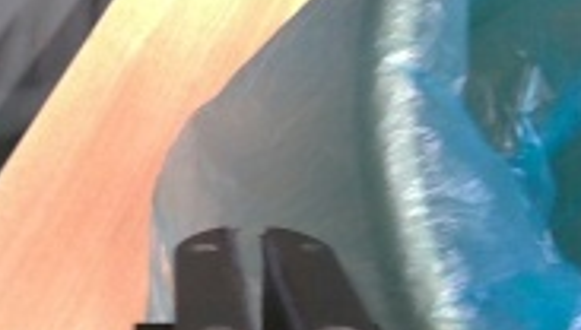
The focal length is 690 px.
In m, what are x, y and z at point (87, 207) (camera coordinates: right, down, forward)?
(-0.092, 0.019, 0.303)

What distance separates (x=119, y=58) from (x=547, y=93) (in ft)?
0.62

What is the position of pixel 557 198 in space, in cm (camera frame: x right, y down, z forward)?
(10.2, 1.4, 28.6)

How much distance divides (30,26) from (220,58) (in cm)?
13.5

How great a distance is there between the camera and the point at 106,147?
31.7cm

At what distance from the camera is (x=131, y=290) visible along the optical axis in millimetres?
298

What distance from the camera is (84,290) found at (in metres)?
0.29

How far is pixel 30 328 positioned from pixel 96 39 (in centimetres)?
14.4

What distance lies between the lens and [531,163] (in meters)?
0.27

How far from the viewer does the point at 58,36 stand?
0.42 metres

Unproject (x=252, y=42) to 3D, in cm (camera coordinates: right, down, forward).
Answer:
(-2.1, -6.3, 37.1)

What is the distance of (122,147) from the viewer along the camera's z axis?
320mm

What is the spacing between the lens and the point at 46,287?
283mm

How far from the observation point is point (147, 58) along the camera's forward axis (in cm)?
34.3

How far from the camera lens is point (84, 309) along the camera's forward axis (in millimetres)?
286
